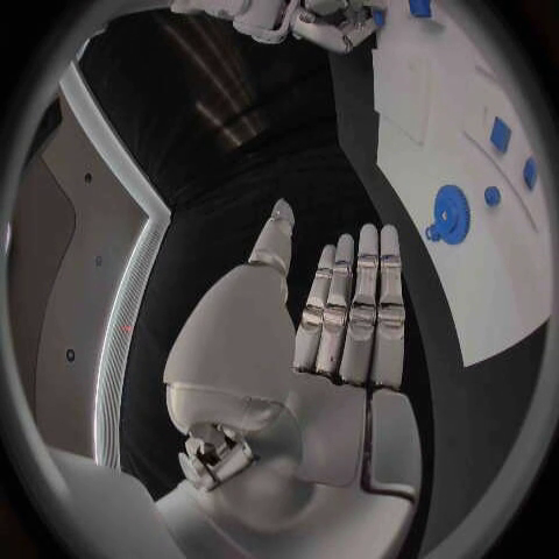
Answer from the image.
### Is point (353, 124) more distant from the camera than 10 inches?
yes

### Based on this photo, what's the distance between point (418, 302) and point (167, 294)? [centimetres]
around 160.4 centimetres

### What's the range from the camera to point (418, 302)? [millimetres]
around 270 millimetres

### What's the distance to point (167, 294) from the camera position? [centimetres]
around 118.9 centimetres

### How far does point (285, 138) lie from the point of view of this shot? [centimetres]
around 119.1 centimetres

